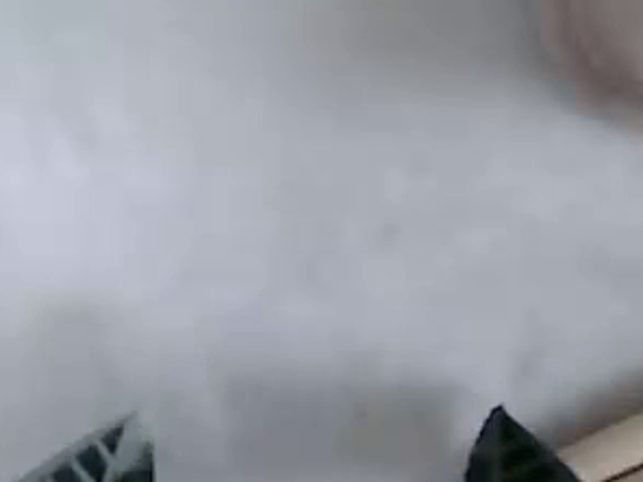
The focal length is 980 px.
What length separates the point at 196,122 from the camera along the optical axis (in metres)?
0.14

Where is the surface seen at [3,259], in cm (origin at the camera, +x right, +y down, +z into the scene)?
(-4.9, 0.3, 14.8)

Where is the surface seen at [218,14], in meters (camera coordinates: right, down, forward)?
(-0.014, -0.032, 0.138)

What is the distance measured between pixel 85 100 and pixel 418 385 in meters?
0.07

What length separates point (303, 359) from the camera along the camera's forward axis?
15.5cm

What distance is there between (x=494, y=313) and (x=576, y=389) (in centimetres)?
1.8

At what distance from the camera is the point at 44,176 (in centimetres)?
14.4

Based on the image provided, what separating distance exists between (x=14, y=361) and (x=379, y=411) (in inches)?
2.32

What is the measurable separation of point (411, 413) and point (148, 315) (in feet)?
0.15

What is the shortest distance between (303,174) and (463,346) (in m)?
0.04

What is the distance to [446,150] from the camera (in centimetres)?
14.4

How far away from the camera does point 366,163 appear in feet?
0.47

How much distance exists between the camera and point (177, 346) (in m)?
0.15

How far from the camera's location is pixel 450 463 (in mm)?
160

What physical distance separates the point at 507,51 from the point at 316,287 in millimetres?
44

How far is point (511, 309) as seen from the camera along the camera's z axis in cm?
15.2

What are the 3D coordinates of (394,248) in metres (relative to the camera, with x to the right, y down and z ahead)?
(0.011, 0.001, 0.149)

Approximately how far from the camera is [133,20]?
0.14m
